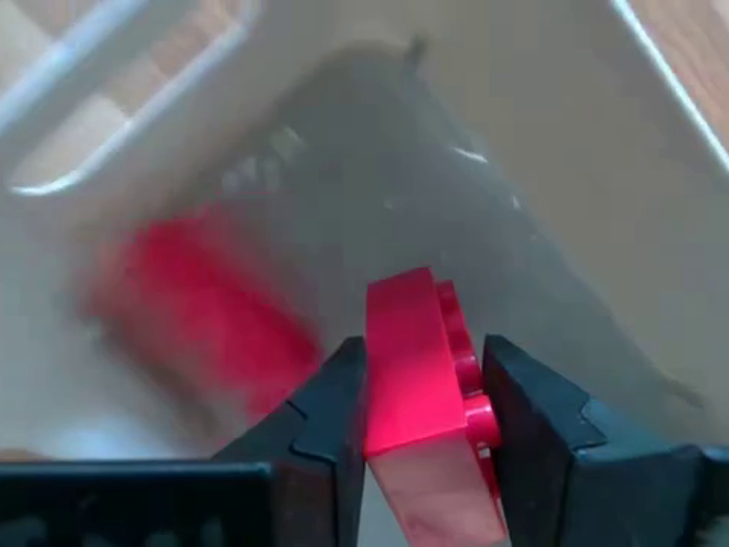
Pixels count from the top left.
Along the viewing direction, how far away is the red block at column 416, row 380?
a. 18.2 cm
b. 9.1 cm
b
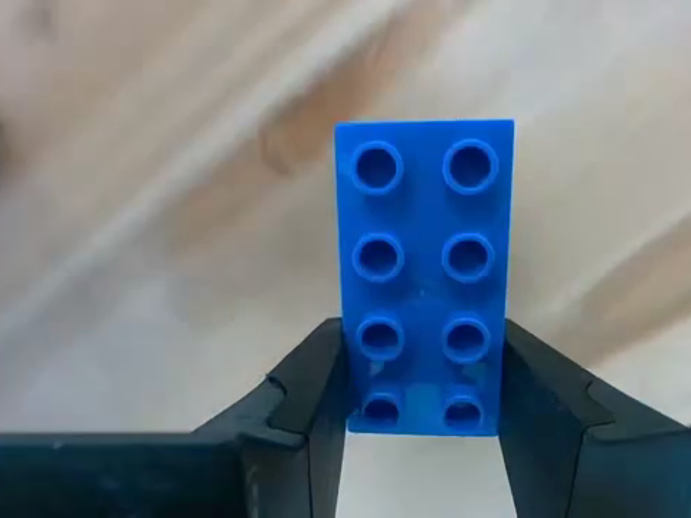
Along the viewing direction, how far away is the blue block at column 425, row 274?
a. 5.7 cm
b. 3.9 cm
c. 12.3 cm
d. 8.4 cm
d
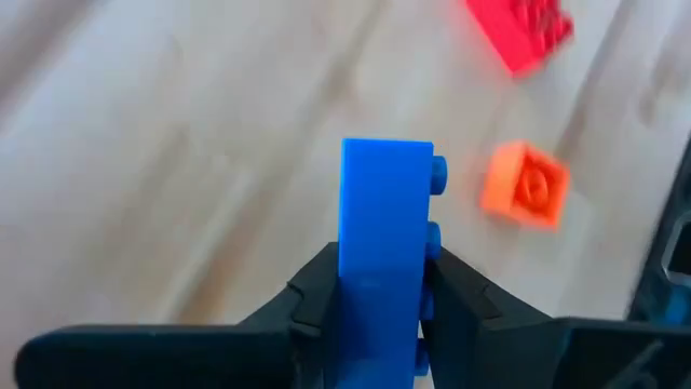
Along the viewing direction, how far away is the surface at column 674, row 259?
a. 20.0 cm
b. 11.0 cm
a
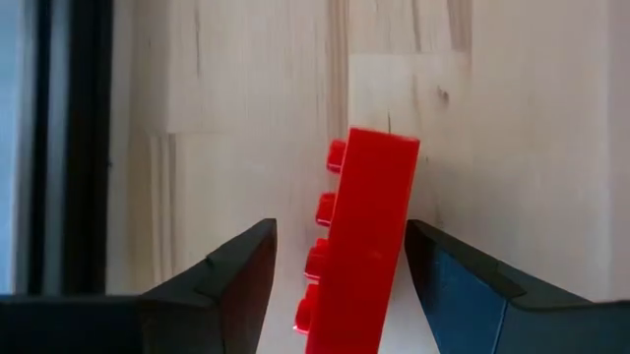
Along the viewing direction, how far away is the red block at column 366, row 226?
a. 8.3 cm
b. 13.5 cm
a
